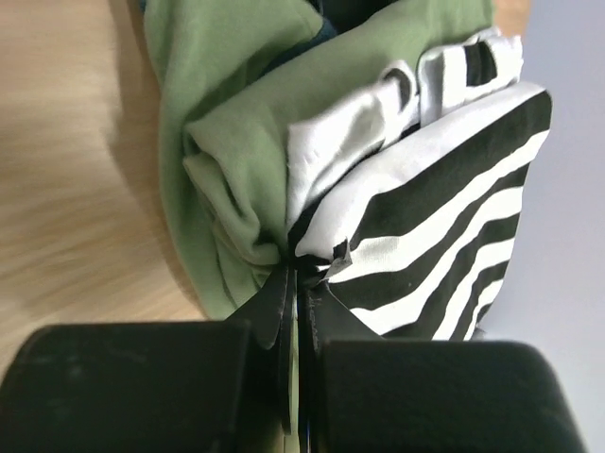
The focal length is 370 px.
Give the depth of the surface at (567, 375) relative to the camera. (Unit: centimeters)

48.1

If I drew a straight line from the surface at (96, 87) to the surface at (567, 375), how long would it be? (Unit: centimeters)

60.1

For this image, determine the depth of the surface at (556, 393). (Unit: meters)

0.031

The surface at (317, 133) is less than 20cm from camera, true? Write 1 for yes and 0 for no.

1

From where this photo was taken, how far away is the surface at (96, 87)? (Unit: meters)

0.115

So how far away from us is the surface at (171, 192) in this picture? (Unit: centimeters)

13.2

